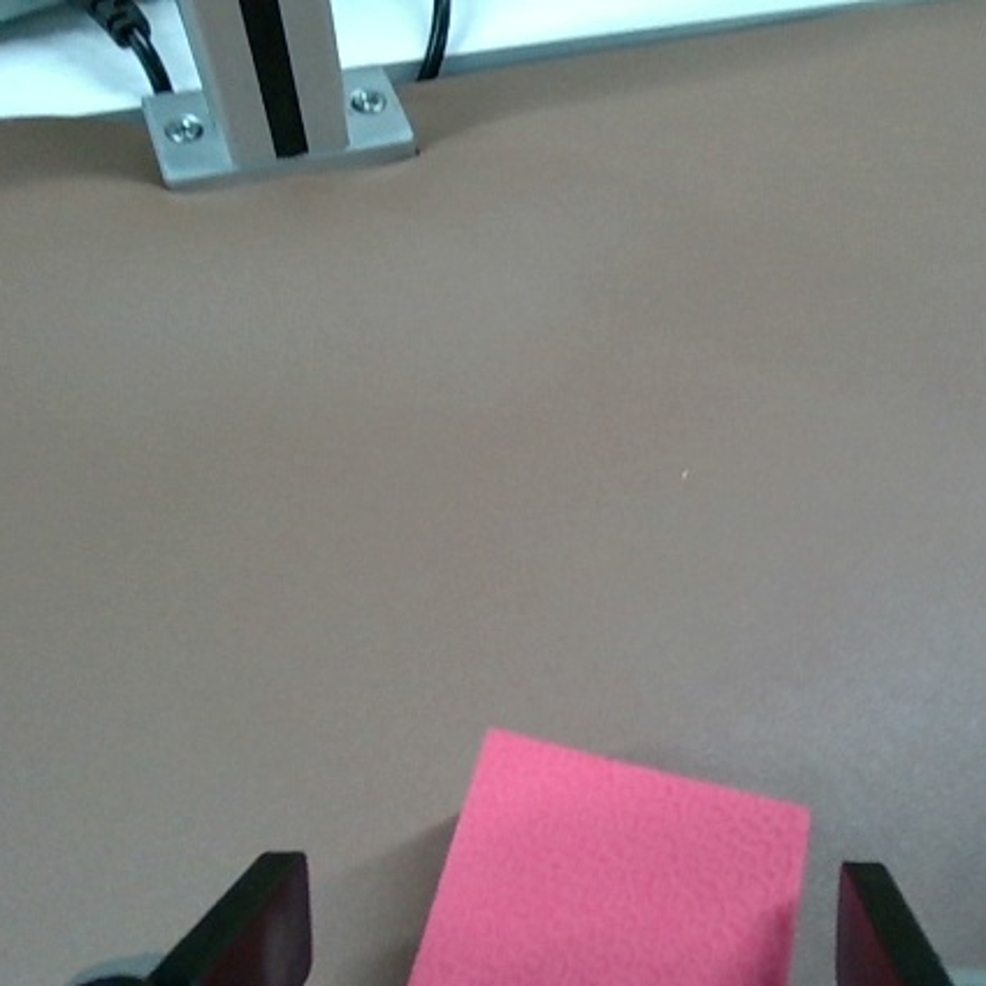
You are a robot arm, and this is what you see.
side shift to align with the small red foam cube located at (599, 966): Right by 0.5 cm.
